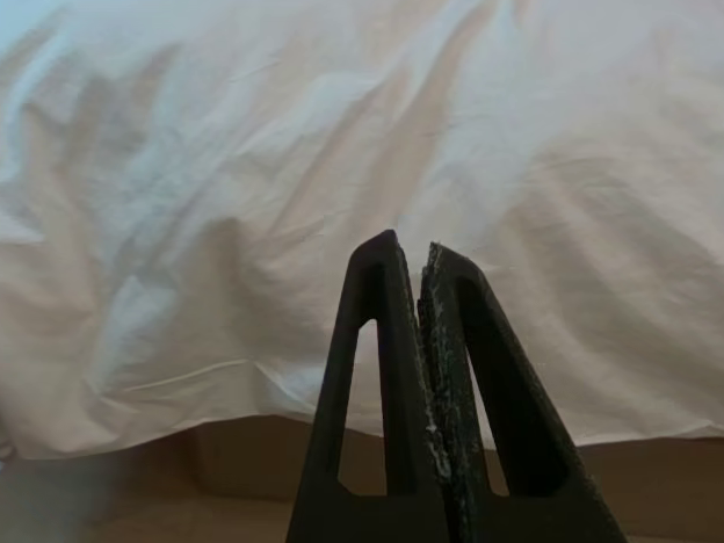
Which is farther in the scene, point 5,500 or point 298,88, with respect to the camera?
point 5,500

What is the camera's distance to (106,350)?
0.486 m

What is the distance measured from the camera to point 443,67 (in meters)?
0.461

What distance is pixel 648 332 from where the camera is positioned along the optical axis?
46.6 centimetres

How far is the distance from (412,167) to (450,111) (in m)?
0.042

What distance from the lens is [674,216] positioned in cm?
44.5

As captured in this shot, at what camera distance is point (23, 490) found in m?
0.854

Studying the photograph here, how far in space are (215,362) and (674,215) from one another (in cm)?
30.3

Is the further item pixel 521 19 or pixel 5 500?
pixel 5 500

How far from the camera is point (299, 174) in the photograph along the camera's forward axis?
442mm

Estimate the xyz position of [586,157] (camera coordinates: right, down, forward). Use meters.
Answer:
(0.132, -0.067, 0.444)

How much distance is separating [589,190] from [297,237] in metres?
0.174

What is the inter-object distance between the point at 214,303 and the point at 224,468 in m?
0.413

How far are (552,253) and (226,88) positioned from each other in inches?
8.56

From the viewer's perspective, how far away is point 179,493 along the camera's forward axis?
86.0 centimetres

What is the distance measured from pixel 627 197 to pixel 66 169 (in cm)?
34.5

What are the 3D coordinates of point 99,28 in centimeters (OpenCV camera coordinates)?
(-16.2, -14.9, 46.7)

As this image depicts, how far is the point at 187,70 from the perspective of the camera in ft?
1.493

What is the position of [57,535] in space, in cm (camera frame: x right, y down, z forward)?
(-33.7, 29.2, 81.7)

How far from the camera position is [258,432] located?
780mm
